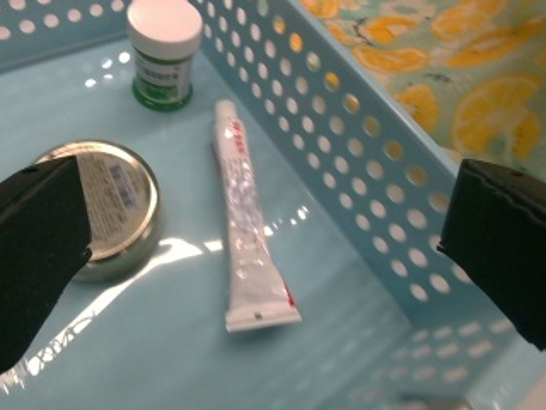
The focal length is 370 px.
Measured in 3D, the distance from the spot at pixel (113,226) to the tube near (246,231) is 0.06 m.
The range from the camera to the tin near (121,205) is 0.18 m.
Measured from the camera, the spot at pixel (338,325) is 0.20 m away.
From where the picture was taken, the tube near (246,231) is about 0.19 m away.
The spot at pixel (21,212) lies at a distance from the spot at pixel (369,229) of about 0.17 m.
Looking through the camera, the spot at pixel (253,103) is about 0.24 m away.
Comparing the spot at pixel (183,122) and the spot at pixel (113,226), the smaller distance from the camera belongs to the spot at pixel (113,226).
